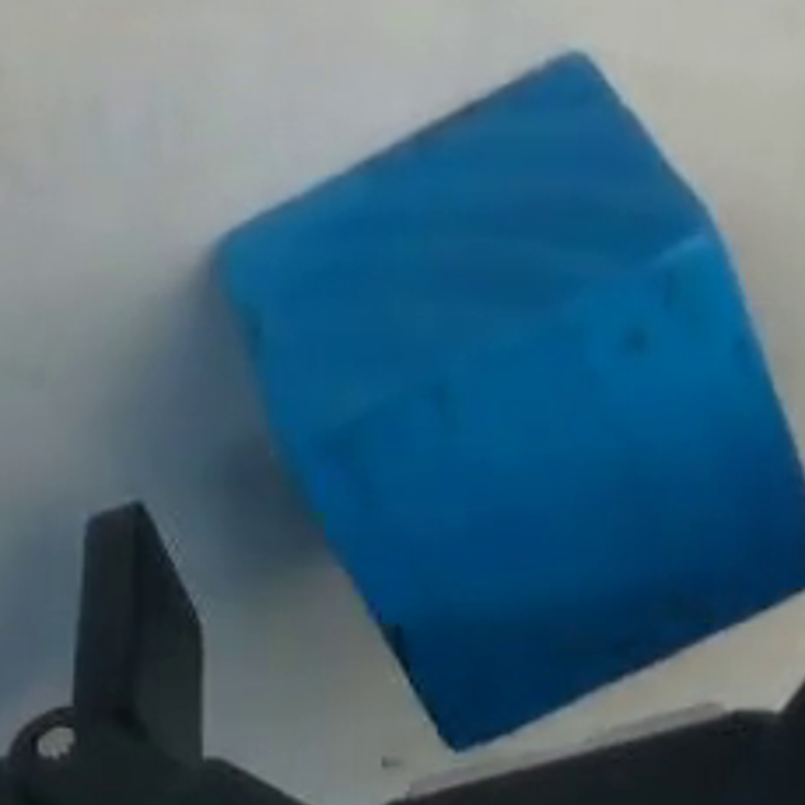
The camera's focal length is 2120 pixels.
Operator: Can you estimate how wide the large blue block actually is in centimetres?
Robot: 5.0 centimeters
